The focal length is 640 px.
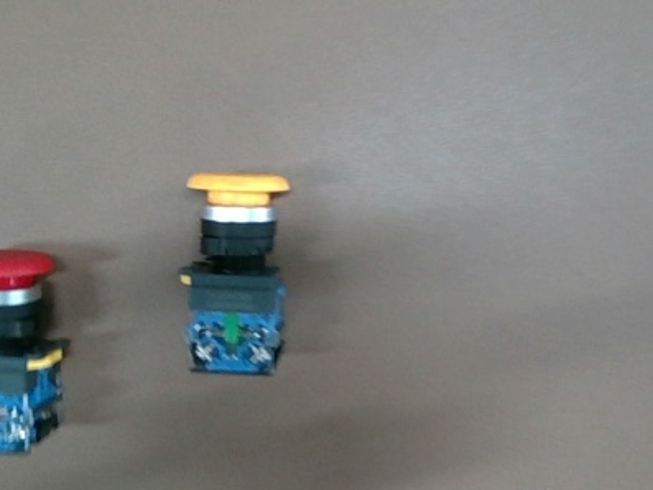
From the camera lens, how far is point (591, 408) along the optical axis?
0.909ft

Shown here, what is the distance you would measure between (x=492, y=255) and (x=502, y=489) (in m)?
0.107

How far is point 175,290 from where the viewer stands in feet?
0.926

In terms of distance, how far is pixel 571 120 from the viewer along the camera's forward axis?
27.0 centimetres

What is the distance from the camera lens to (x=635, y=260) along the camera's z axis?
27.3cm

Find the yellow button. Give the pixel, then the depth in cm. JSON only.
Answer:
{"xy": [237, 277], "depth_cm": 25.2}

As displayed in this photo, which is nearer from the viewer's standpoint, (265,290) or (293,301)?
(265,290)

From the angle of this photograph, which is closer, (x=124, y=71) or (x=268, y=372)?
(x=268, y=372)

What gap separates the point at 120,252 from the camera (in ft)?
0.926

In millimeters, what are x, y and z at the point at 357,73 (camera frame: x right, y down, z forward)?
(14, -73, 273)

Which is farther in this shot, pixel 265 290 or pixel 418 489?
pixel 418 489

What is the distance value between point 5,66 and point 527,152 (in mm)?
224

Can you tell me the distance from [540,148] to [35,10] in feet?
0.723

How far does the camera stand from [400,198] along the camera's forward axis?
0.275 meters

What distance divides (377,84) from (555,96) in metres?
0.077

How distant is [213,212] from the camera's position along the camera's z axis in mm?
253

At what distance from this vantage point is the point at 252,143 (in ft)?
0.909

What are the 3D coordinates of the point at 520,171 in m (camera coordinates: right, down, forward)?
(0.084, -0.032, 0.272)
